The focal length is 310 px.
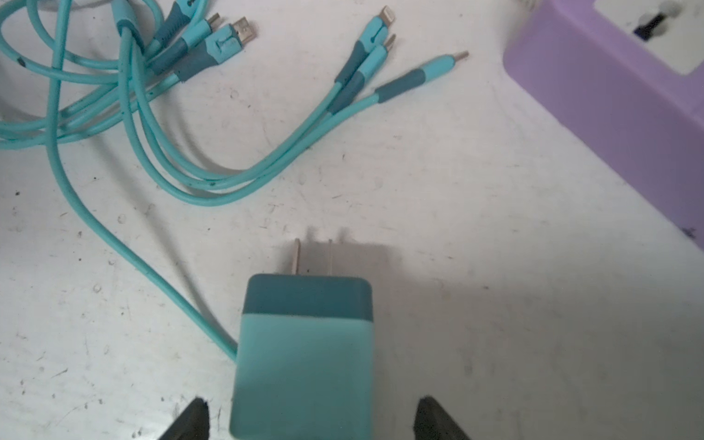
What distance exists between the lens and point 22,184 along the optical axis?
0.128 metres

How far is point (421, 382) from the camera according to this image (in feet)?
0.375

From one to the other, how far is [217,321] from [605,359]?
0.140 m

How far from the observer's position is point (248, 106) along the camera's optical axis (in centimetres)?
13.7

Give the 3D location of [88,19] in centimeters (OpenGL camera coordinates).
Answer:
(-13.5, 9.5, -14.7)

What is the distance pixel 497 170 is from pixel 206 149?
0.121 m

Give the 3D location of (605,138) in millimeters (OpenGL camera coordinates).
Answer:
(91, 27, -127)

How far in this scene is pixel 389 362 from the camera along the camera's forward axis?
0.379 ft

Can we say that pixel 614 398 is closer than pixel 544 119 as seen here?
Yes

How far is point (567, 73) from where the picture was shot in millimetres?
122

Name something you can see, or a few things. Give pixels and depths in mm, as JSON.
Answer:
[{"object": "purple power strip", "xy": [641, 82], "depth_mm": 108}, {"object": "white table", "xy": [497, 346], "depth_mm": 118}, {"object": "teal plug", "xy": [307, 355], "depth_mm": 87}]

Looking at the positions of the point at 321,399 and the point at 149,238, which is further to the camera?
the point at 149,238

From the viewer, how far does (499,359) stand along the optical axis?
117mm

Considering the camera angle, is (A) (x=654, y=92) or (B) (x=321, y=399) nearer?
(B) (x=321, y=399)

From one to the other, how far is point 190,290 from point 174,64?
0.324 ft

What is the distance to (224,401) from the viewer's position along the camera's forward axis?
0.363ft

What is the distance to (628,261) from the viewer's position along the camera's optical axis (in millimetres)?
125

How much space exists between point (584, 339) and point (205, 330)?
13.9 centimetres
